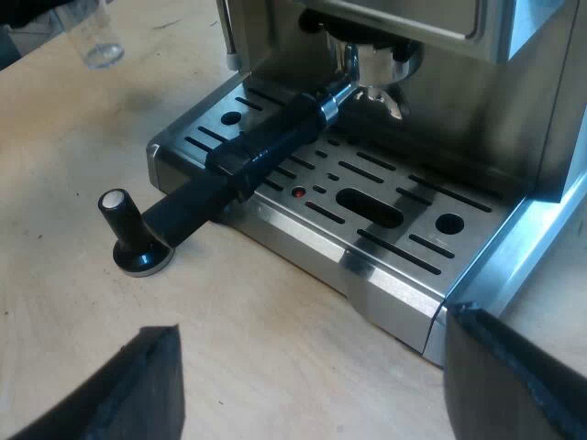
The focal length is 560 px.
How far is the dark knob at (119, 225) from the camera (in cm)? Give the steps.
Actual span: about 7.4 cm
Edge pixels: (99, 200), (156, 271)
Apparent span = sqrt((156 - 99)^2 + (271 - 200)^2) = 91 px
Distance from the camera = focal length * actual span / apparent span = 560 * 7.4 / 91 = 45.5 cm
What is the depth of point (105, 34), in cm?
52.6
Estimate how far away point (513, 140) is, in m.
0.381
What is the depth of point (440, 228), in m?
0.390
